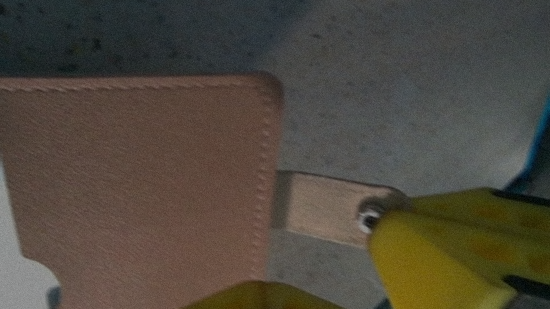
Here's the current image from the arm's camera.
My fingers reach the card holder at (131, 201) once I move 3.0cm left, 1.5cm up and 1.6cm forward.
